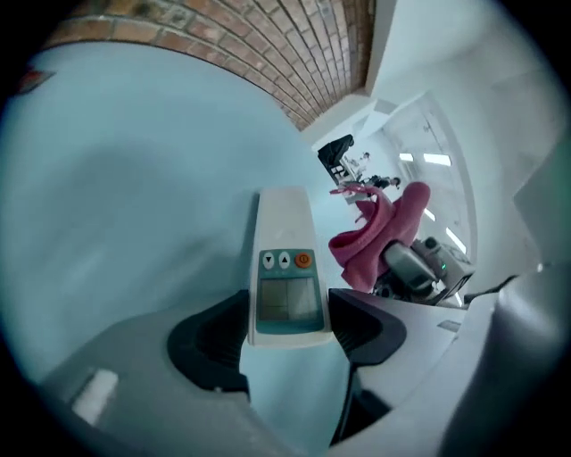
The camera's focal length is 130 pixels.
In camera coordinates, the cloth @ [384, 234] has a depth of 104 mm.
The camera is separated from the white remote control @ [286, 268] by 90 mm.
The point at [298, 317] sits 74 mm from the camera.
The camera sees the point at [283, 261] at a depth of 93 mm.
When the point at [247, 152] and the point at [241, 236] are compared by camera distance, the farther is the point at [247, 152].
